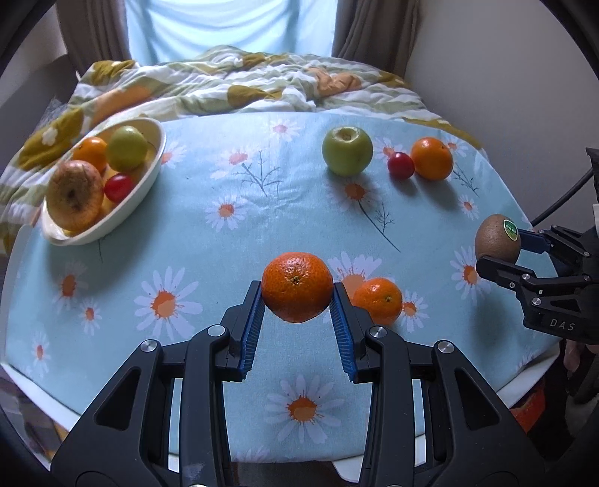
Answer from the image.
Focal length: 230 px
Operator: What's the length of the vector from the mandarin near (296, 281) to the bowl near (113, 215)?
Robot: 17.2 cm
Operator: How wide do my fingers need to spread to hold the mandarin near (296, 281)?
Robot: 3.4 cm
Operator: Camera-wise, the bowl near (113, 215) or the mandarin near (296, 281), which is closer?
Robot: the mandarin
